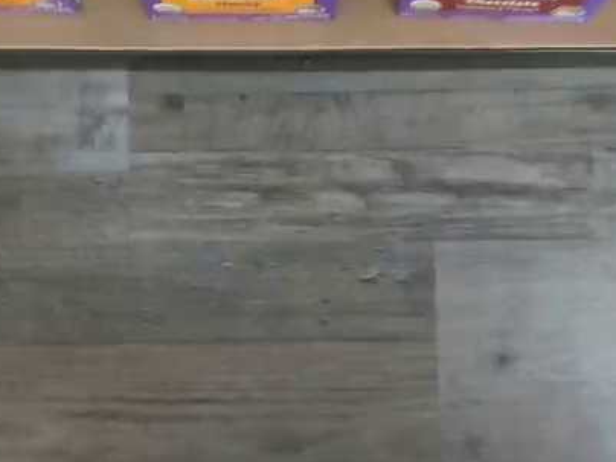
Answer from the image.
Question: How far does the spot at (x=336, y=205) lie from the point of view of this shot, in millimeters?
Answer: 748 millimeters

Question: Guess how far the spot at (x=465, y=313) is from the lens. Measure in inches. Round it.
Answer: 29 inches

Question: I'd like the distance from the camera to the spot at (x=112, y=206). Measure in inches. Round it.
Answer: 29 inches

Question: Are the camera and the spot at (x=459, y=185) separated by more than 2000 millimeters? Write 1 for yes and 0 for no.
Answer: 0

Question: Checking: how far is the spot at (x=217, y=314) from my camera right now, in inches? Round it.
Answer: 29 inches

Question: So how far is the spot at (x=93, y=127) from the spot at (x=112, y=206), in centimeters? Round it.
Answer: 7 centimeters

